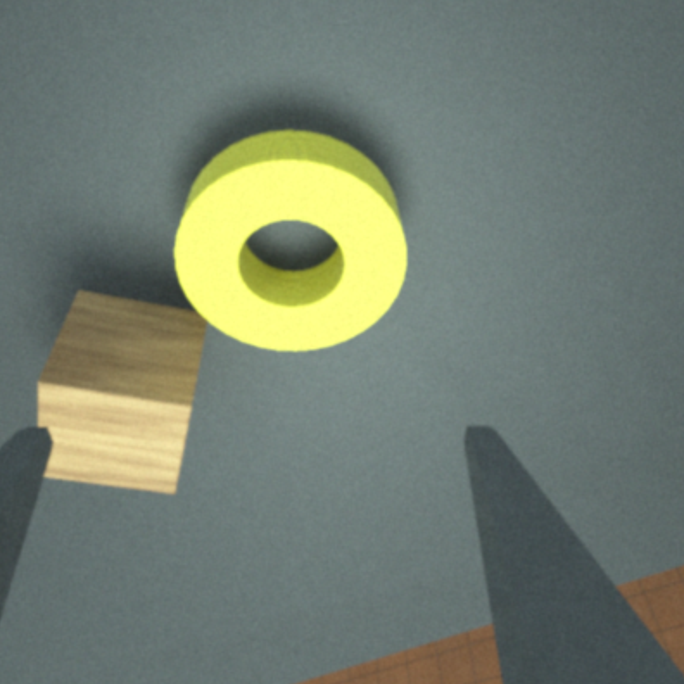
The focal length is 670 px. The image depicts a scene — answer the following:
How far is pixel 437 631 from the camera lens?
394 millimetres

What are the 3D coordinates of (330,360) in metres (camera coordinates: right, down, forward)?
(-0.004, 0.006, 0.249)

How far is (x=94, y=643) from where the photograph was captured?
0.391 metres

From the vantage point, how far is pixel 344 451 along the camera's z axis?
28.4cm

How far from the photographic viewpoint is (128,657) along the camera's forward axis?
403 millimetres

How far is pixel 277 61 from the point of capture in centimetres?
17.5

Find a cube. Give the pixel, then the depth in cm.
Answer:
(121, 391), 19.6 cm

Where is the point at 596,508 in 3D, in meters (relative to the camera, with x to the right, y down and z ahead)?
(0.118, 0.076, 0.318)

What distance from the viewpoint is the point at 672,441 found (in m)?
0.287

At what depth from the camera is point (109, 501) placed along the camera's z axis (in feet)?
0.991

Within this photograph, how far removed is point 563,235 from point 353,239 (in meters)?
0.073

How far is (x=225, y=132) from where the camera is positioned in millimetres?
188
